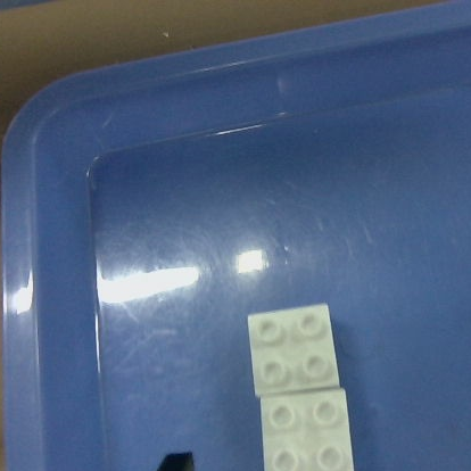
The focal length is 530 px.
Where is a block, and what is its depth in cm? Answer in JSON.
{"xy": [305, 426], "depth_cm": 19.4}
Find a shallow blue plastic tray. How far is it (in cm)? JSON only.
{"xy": [449, 173], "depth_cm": 24.3}
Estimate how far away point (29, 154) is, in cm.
22.9
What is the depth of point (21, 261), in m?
0.214
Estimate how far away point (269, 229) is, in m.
0.240
